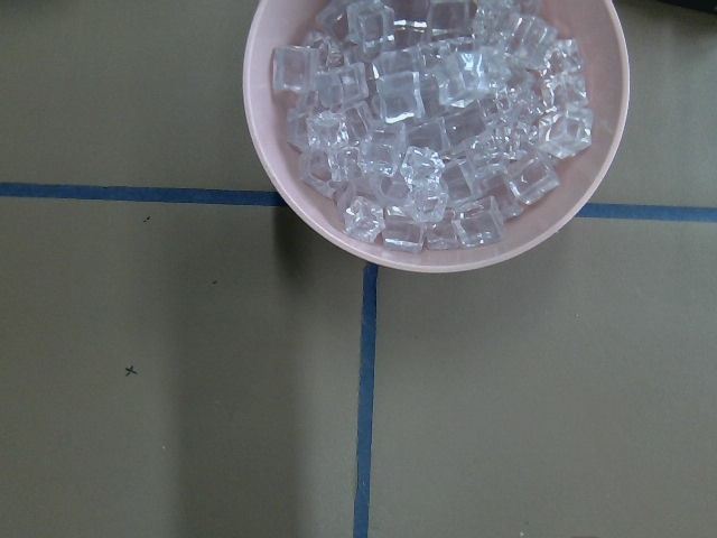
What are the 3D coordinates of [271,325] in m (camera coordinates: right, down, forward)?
(-0.062, 0.041, 0.363)

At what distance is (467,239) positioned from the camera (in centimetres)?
30.5

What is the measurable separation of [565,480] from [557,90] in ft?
0.85

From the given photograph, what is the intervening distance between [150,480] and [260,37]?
0.30 meters

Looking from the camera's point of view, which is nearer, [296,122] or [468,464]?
[296,122]

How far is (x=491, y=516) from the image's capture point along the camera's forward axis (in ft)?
1.19

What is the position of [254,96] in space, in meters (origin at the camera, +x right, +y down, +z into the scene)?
(-0.056, -0.091, 0.277)

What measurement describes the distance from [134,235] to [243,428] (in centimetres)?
15.5

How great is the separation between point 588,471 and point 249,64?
0.34 m

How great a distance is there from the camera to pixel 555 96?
302 mm

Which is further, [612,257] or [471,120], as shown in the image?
[612,257]

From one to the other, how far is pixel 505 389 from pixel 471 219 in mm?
132

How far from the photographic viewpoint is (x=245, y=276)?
14.32 inches

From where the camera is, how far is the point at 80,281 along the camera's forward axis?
14.33 inches

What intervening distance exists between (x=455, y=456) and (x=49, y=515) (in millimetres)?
287

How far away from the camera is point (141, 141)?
14.38 inches

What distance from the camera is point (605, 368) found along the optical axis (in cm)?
36.2

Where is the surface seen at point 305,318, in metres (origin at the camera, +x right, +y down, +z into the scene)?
(-0.038, 0.036, 0.363)

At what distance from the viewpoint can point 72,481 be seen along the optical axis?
36.2 cm

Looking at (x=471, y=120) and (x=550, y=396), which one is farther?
(x=550, y=396)

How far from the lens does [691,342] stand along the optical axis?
1.190 feet
